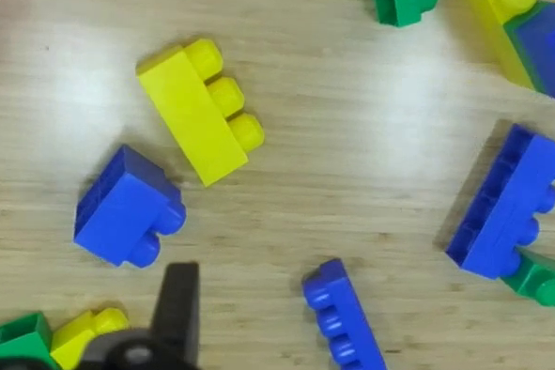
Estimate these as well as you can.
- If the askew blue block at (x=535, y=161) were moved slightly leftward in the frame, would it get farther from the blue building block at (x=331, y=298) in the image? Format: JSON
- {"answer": "no"}
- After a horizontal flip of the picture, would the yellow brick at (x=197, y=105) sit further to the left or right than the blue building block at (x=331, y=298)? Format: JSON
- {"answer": "right"}
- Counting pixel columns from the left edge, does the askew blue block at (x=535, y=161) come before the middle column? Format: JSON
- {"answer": "no"}
